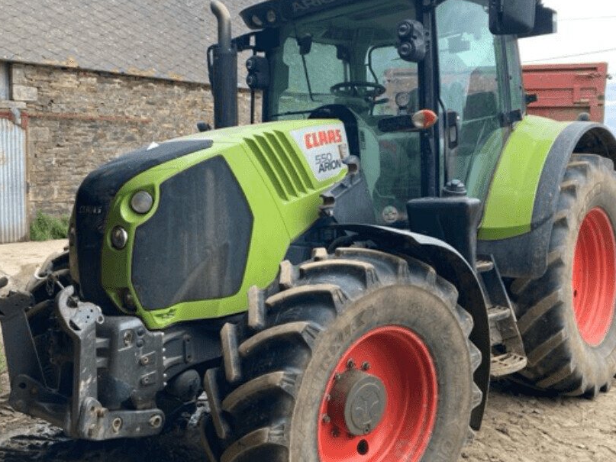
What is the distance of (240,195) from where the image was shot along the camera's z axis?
3037 mm

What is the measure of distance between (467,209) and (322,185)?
2.20ft

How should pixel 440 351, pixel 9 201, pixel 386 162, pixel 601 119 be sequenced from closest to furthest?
1. pixel 440 351
2. pixel 386 162
3. pixel 601 119
4. pixel 9 201

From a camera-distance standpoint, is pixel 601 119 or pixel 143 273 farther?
pixel 601 119

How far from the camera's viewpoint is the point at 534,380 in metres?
4.24

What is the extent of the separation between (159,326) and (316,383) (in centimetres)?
68

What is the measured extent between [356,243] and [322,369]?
77cm

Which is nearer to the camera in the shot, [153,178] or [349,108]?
[153,178]

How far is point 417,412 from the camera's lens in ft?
10.1

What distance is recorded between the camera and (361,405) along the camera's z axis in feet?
9.22

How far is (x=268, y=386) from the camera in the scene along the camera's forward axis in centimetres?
246

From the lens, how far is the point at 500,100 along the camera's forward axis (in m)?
4.20

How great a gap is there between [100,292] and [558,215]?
2.48 meters

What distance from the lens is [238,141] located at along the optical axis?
312cm

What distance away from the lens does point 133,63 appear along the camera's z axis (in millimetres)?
14205

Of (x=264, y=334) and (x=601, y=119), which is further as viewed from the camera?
(x=601, y=119)

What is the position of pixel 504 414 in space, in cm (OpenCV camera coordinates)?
(110, 103, 416)

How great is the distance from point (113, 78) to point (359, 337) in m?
12.1

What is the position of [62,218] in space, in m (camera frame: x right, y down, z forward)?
(-4.46, -0.22, 13.30)

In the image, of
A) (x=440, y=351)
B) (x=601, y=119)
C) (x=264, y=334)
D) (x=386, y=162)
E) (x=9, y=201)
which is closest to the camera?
(x=264, y=334)

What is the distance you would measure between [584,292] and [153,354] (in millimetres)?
3125

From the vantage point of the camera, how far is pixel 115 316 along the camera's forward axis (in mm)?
2835

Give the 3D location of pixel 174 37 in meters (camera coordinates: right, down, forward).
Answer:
(-2.91, -4.21, 15.92)
